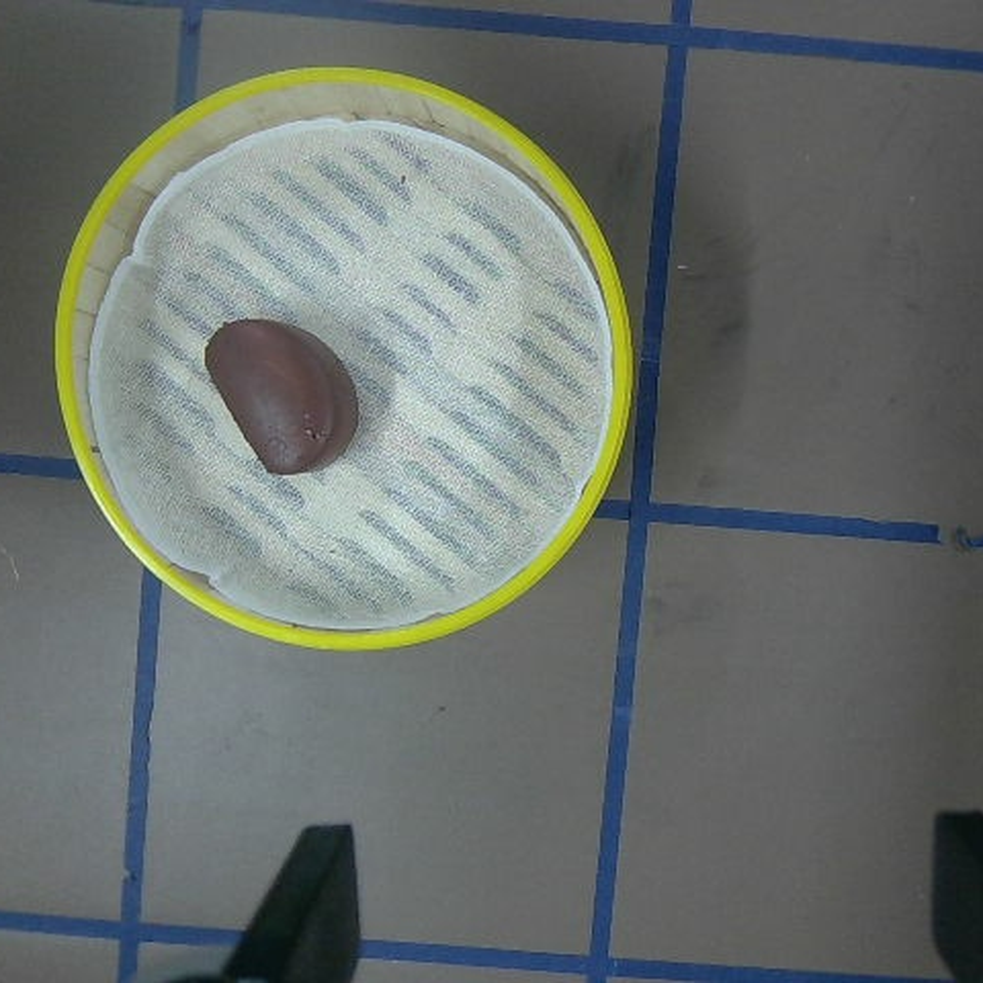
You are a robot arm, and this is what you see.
Q1. I'm about to grab the steamer. How wide is it? Reply in plain English.
A1. Best guess: 0.227m.

Q2. Checking: how far is the steamer from my camera right now? Reply in plain English.
A2. Roughly 0.404m from the viewpoint.

Q3. From this photo, how wide is the bun? Reply in plain English.
A3. Best guess: 0.046m.

